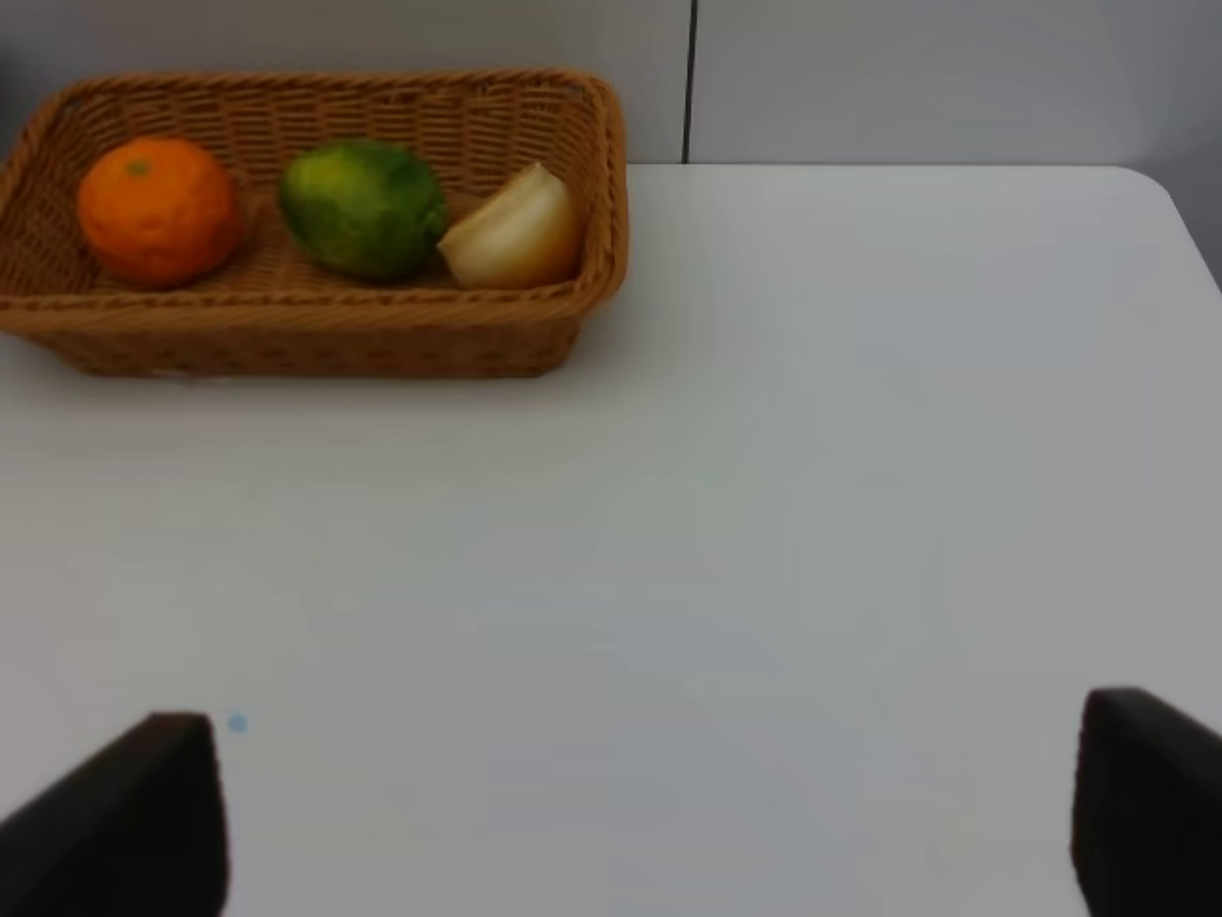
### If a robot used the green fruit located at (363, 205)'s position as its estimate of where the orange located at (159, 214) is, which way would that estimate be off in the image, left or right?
right

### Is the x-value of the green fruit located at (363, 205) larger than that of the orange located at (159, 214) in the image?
yes

